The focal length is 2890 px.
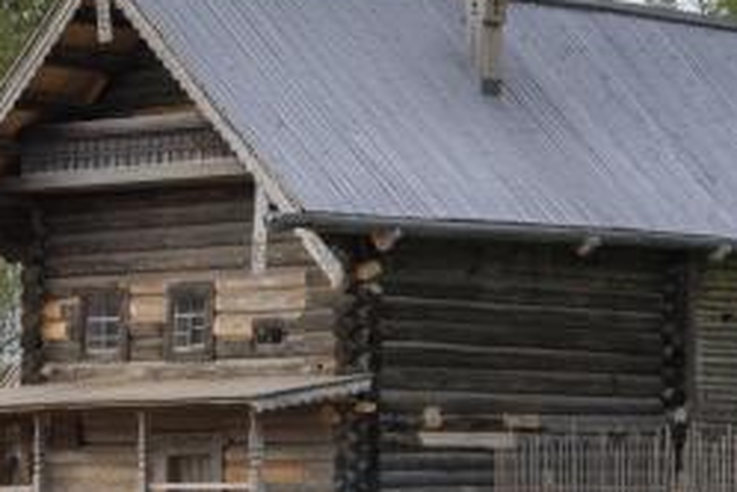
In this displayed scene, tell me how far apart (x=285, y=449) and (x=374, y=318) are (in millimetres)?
2005

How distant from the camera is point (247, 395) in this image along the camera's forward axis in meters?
33.5

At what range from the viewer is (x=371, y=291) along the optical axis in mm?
35425

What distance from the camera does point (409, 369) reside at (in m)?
35.7

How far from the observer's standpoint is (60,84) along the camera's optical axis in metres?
38.4

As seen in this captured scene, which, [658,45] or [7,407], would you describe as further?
[658,45]

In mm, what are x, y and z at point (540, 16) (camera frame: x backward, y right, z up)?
(-42205, 2510, 3357)

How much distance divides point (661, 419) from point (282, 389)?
634 centimetres

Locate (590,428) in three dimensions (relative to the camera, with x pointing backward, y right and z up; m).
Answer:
(-37.01, 2.85, -2.34)

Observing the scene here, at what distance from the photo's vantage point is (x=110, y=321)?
39.3 m

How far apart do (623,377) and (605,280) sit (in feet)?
4.29

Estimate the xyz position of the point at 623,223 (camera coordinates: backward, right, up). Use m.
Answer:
(-36.82, 3.25, 0.28)

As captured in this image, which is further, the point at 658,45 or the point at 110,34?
the point at 658,45

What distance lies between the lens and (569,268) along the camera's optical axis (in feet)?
123

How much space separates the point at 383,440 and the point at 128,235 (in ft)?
18.3

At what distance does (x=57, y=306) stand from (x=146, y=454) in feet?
14.4

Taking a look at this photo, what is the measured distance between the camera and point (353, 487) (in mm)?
35073

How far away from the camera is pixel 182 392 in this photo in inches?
1366

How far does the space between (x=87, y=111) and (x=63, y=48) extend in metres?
1.64

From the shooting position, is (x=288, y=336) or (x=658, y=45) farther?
(x=658, y=45)

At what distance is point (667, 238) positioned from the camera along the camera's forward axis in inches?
1447
